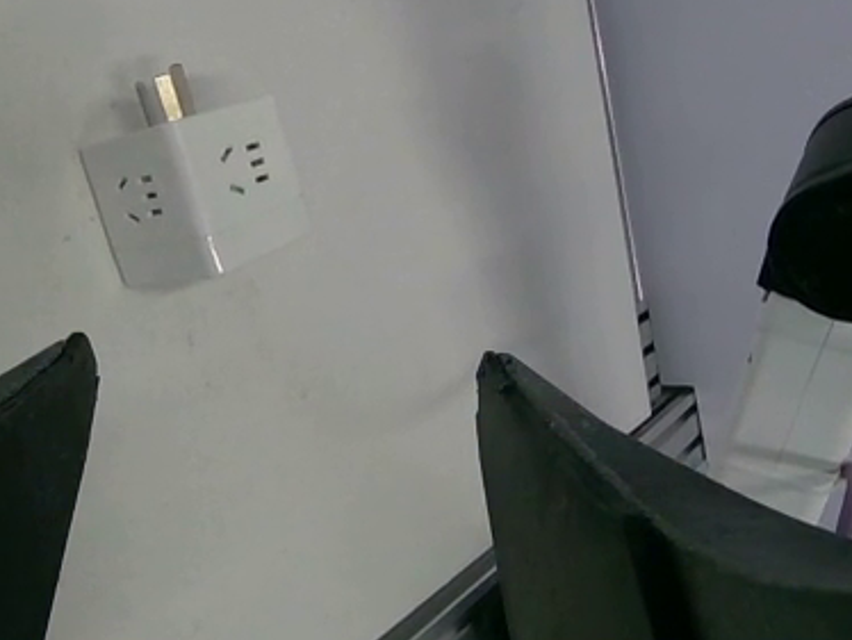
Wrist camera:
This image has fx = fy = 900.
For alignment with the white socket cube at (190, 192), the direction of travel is left.
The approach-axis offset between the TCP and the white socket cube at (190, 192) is 5.5 inches.
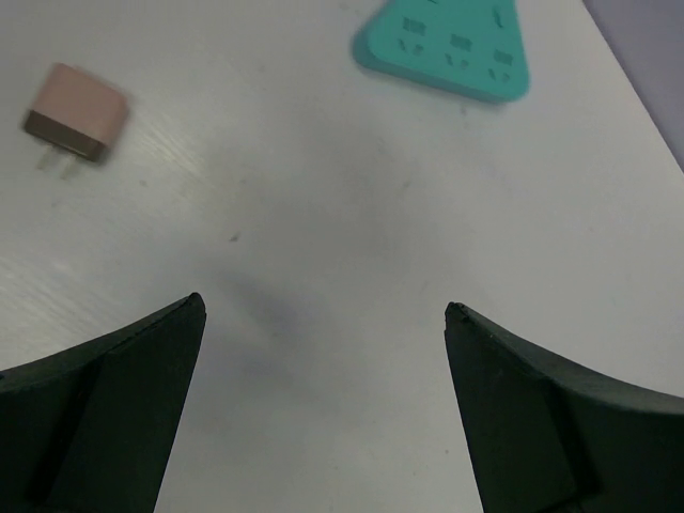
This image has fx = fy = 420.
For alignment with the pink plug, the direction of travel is left.
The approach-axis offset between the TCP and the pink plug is 5.1 inches.
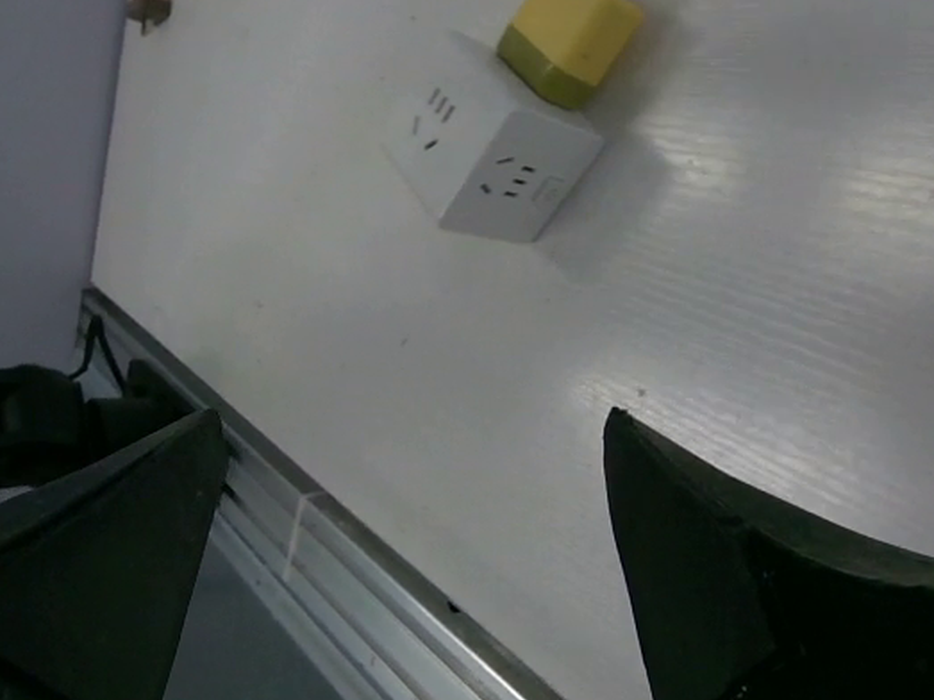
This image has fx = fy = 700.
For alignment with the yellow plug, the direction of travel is right.
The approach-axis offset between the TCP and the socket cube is 5.6 inches.
